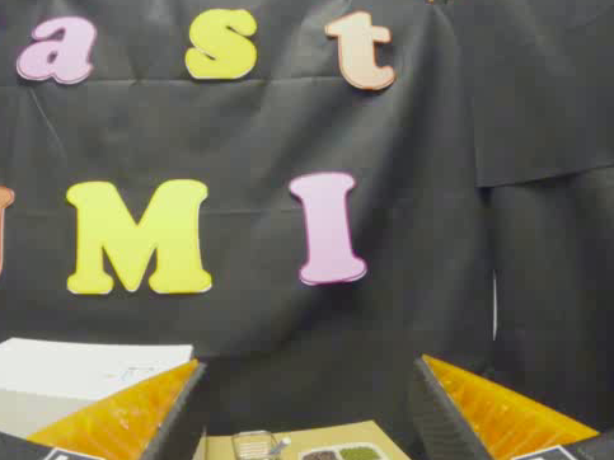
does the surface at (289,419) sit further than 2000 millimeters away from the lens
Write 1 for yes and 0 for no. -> 0
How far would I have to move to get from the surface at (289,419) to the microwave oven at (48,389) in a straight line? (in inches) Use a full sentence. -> The surface at (289,419) and the microwave oven at (48,389) sit about 26.9 inches from each other.
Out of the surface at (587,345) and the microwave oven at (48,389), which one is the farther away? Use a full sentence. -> In terms of distance to the camera, between the surface at (587,345) and the microwave oven at (48,389) the larger belongs to the surface at (587,345).
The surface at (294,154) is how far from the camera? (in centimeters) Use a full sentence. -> The distance between the lens and the surface at (294,154) is 105.6 centimeters.
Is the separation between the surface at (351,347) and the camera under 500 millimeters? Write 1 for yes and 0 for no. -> 0
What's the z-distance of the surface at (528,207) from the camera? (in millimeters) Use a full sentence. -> The depth of the surface at (528,207) is 957 millimeters.
